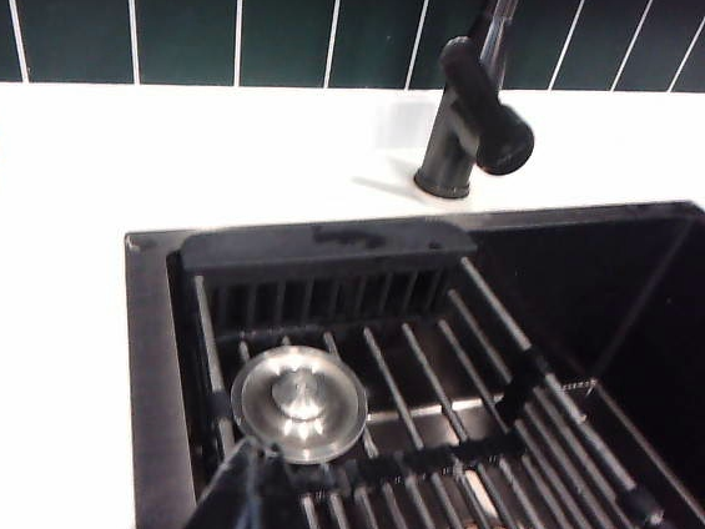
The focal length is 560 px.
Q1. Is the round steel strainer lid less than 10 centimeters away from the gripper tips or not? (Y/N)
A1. N.

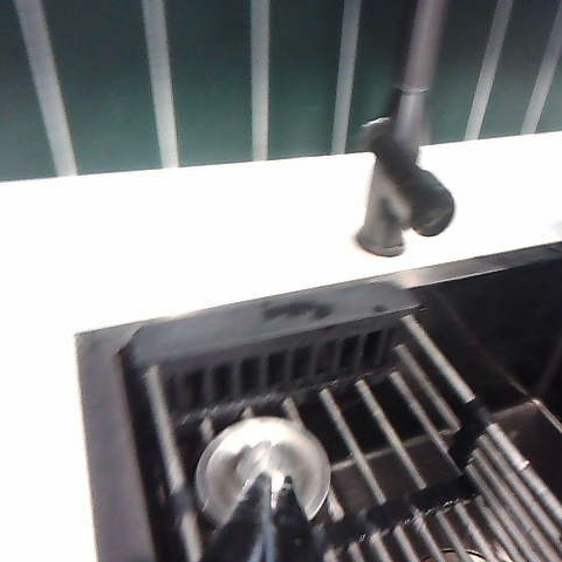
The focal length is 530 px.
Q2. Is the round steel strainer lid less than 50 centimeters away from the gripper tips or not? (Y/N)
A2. Y.

